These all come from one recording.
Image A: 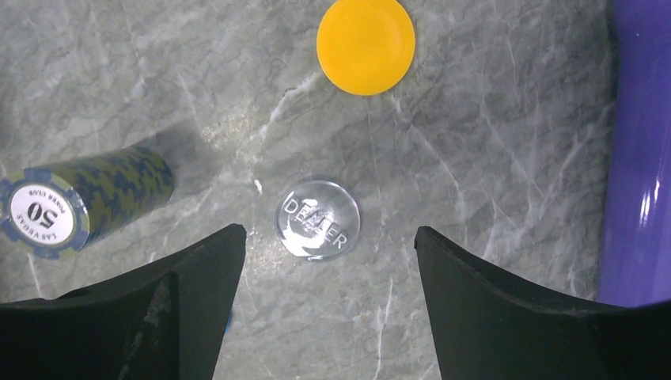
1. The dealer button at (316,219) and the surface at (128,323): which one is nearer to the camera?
In the depth comparison of the dealer button at (316,219) and the surface at (128,323), the closer one is the surface at (128,323).
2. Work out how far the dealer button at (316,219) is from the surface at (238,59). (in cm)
A straight line from the dealer button at (316,219) to the surface at (238,59) would be 9.8 centimeters long.
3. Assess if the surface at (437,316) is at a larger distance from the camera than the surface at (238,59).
no
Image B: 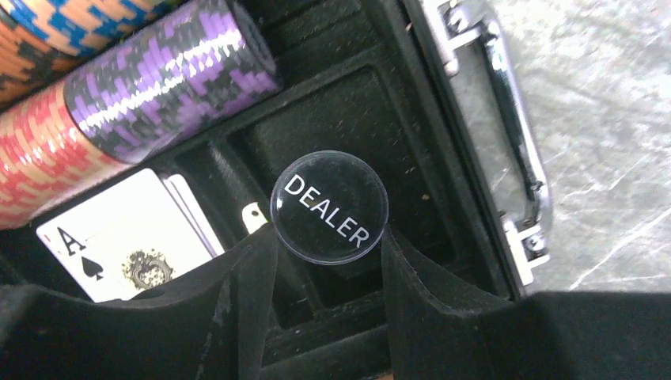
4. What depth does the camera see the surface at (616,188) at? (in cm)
The z-distance from the camera to the surface at (616,188) is 16.7 centimeters.
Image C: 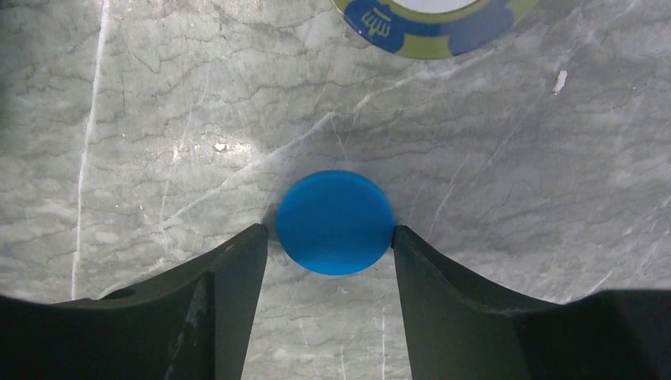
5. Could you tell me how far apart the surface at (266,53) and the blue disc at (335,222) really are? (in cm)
The straight-line distance between the surface at (266,53) and the blue disc at (335,222) is 6.9 centimeters.
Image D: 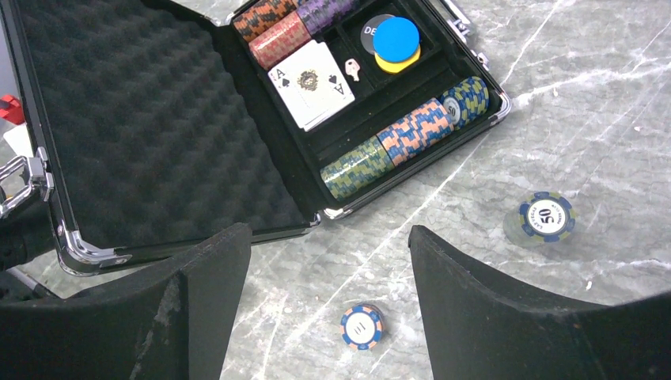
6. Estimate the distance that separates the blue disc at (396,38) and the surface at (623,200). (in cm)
The distance separating the blue disc at (396,38) and the surface at (623,200) is roughly 27.2 centimeters.
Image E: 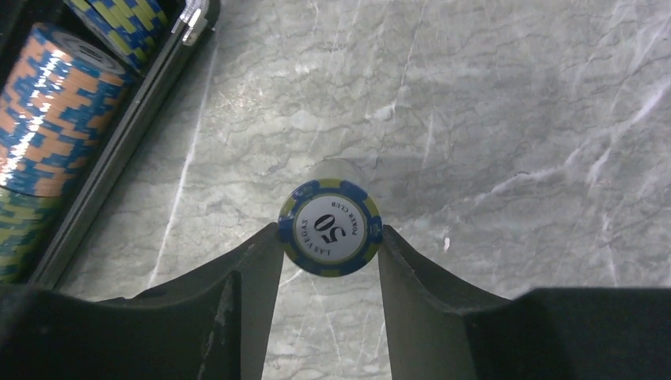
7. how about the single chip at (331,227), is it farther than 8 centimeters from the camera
yes
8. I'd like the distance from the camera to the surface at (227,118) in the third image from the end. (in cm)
The range from the camera to the surface at (227,118) in the third image from the end is 13.1 centimeters.
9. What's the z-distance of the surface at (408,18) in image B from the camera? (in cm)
The depth of the surface at (408,18) in image B is 11.2 centimeters.
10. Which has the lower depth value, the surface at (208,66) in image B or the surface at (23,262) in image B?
For the surface at (208,66) in image B versus the surface at (23,262) in image B, closer to the camera is the surface at (208,66) in image B.
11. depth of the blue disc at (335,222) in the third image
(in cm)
The blue disc at (335,222) in the third image sits 14.2 centimeters from the camera.
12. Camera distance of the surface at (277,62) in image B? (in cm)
Seen from the camera, the surface at (277,62) in image B lies at a depth of 14.1 centimeters.
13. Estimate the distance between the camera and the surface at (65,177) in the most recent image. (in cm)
The camera is separated from the surface at (65,177) in the most recent image by 16.0 centimeters.
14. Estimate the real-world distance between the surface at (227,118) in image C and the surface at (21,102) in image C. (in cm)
The distance from the surface at (227,118) in image C to the surface at (21,102) in image C is 7.8 centimeters.
